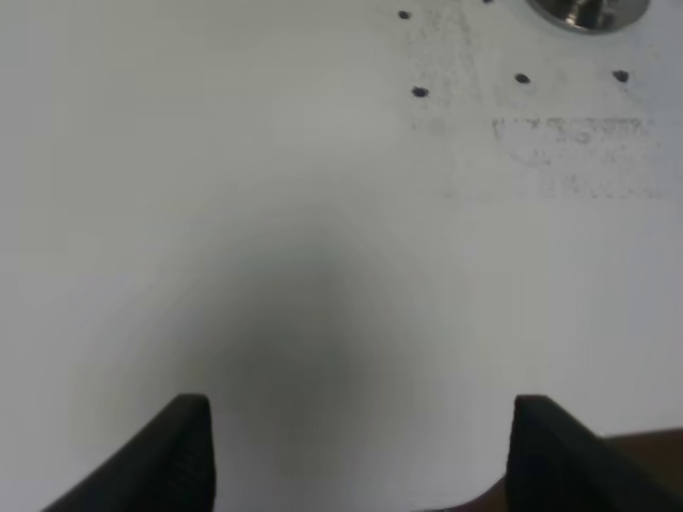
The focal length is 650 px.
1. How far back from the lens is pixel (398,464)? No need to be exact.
It's 0.30 meters away.
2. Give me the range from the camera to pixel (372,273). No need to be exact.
Depth: 0.35 meters.
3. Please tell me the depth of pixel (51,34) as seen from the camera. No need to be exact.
Depth: 0.39 meters.
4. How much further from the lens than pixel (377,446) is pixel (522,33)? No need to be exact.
Looks like 0.13 meters.
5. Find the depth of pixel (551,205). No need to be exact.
Pixel (551,205) sits about 0.38 meters away.
